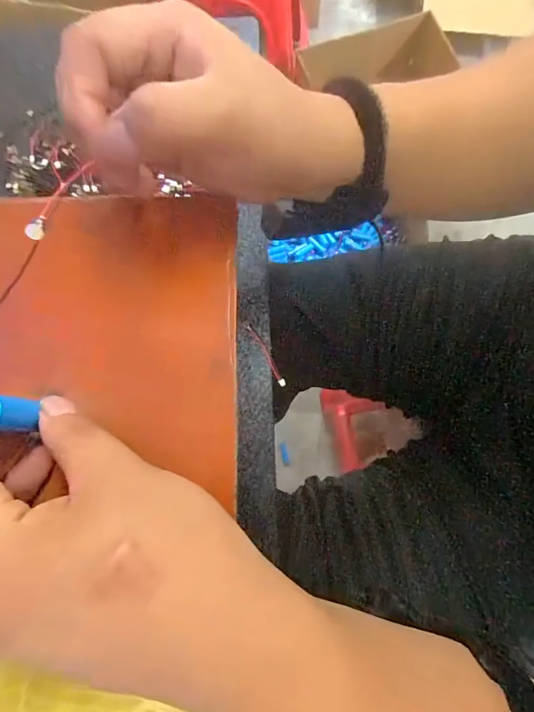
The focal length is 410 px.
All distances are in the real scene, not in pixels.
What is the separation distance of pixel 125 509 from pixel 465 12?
1531mm

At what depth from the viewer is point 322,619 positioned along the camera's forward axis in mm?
148

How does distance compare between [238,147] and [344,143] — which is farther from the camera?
[344,143]

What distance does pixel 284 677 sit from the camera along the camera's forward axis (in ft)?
0.423

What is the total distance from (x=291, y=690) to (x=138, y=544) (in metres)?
0.067

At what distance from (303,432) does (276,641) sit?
2.792 ft

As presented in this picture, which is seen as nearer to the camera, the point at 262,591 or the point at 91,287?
the point at 262,591

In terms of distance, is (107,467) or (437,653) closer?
(107,467)

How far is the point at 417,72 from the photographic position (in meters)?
1.004

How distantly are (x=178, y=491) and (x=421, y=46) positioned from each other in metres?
1.178

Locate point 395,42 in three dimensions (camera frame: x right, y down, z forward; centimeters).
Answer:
(29.6, -71.9, 93.1)

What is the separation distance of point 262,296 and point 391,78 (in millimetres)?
986

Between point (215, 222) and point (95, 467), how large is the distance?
0.137 meters

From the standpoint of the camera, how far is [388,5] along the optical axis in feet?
3.735

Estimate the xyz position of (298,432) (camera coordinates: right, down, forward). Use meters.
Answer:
(0.076, 0.184, 0.975)

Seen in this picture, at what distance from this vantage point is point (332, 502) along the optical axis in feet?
1.415

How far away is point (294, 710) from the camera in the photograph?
0.127 m

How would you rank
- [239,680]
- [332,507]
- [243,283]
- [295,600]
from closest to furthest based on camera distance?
[239,680]
[295,600]
[243,283]
[332,507]

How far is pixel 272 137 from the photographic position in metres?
0.173

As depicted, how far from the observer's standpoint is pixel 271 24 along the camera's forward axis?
2.896 feet

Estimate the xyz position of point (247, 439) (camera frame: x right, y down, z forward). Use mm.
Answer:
(-15, 63, 308)

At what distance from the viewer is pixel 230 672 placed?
124mm

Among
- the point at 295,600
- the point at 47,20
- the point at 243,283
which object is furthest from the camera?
the point at 47,20
